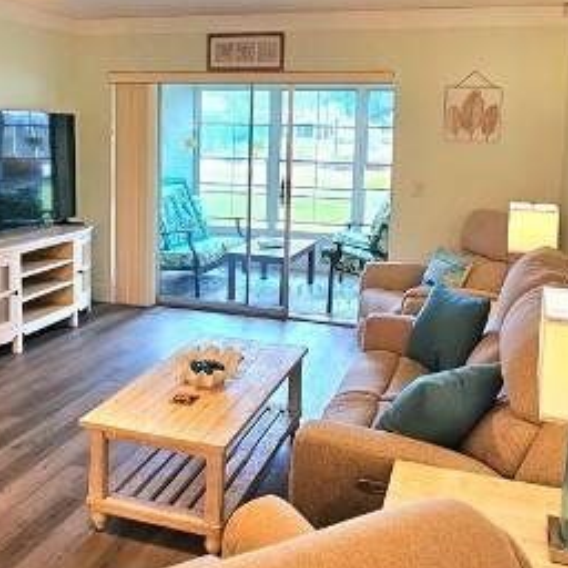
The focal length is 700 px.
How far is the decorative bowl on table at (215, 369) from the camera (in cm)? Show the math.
Opposite edges: (179, 369), (240, 369)
Physical span ~ 26.0 cm
Span in the image = 240 - 179 = 61 px
Depth = focal length * physical span / span in the image = 700 * 26.0 / 61 = 298.4 cm
